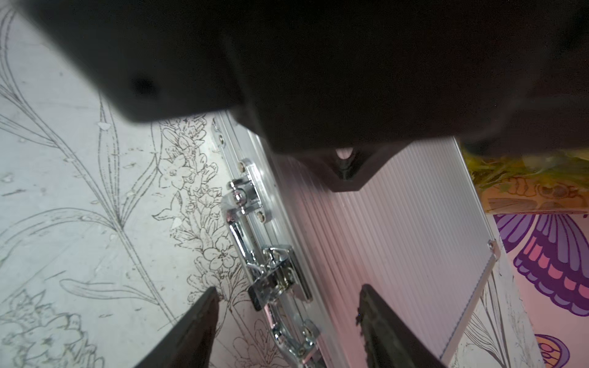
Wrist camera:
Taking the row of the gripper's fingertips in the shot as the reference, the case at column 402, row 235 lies above it.
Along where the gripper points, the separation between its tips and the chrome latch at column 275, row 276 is 19 mm.
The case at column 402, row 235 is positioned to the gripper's right.
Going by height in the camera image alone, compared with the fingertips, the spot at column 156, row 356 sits lower.
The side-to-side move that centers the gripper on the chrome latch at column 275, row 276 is 9 mm left.
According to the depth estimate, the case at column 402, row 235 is 145 mm from the camera.
